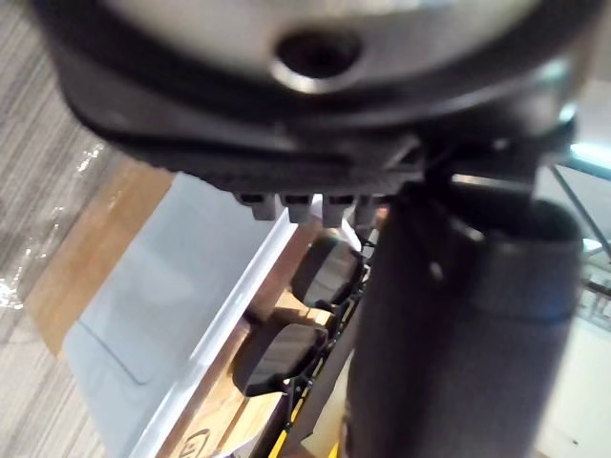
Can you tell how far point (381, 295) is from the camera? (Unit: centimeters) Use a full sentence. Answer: The distance between the lens and point (381, 295) is 6 centimeters.
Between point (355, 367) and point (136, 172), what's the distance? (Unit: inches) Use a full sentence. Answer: Measured in 3D, the distance from point (355, 367) to point (136, 172) is 28 inches.
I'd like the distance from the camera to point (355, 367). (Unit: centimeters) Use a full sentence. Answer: Point (355, 367) appears at a camera distance of 7 centimeters.
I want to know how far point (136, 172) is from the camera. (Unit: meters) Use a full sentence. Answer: Looking through the camera, point (136, 172) is about 0.63 meters away.
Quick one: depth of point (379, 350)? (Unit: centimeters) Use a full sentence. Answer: Measured from the camera, point (379, 350) is 6 centimeters away.
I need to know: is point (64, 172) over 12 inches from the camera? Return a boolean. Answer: True
